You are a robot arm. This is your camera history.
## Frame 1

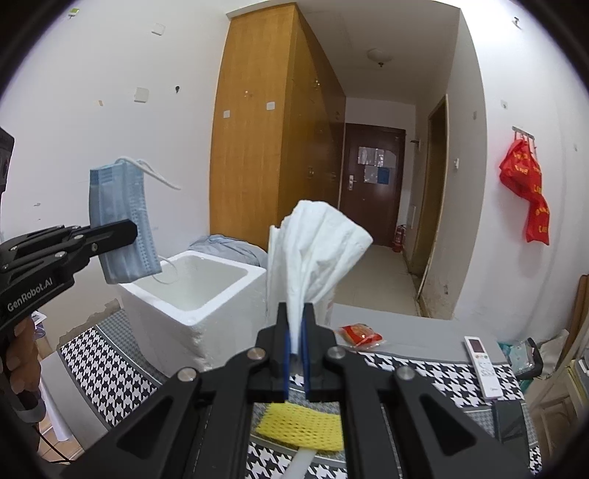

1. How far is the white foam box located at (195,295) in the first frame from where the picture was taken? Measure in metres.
0.41 m
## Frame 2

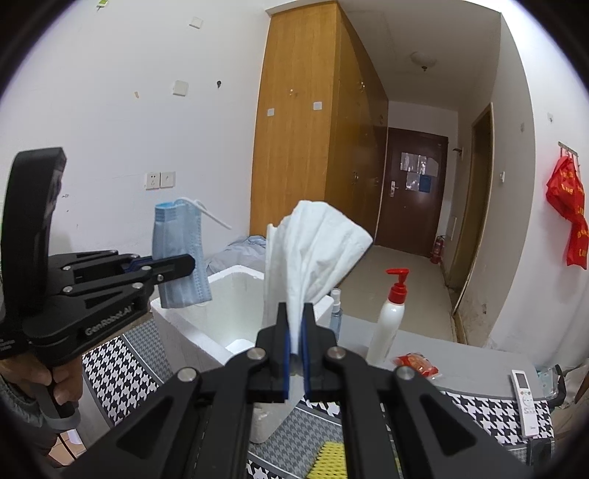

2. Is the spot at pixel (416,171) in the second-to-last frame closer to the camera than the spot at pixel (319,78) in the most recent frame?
nope
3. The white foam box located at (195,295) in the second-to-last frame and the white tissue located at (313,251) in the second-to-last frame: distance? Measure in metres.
0.36 m
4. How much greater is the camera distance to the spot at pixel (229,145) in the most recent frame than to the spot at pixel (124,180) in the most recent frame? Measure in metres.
0.53 m
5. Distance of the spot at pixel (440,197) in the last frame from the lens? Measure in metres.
3.00 m
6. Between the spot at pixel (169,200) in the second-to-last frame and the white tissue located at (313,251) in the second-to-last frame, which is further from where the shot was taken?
the spot at pixel (169,200) in the second-to-last frame
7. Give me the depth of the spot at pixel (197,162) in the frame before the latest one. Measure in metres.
1.41 m
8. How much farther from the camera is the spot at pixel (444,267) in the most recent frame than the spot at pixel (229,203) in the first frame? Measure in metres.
1.06 m
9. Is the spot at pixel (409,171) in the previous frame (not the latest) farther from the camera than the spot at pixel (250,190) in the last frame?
yep
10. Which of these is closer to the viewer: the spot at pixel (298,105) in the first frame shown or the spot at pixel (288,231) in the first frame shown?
the spot at pixel (288,231) in the first frame shown
